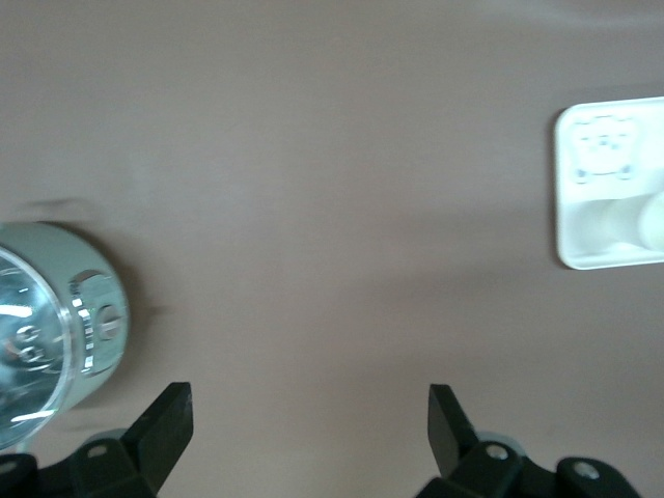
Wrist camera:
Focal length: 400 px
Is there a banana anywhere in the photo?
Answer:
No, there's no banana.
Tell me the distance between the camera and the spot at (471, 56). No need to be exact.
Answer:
0.53 m.
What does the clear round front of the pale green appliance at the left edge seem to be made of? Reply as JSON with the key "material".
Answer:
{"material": "clear plastic or glass"}
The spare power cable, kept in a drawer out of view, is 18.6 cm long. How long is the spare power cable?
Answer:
The spare power cable is 18.6 cm long.
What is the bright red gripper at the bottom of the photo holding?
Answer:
The gripper is black, and it's holding nothing.
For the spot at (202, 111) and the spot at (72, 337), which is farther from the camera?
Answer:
The spot at (202, 111).
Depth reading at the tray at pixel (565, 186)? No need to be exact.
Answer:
0.55 m.
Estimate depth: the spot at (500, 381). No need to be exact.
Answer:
0.58 m.
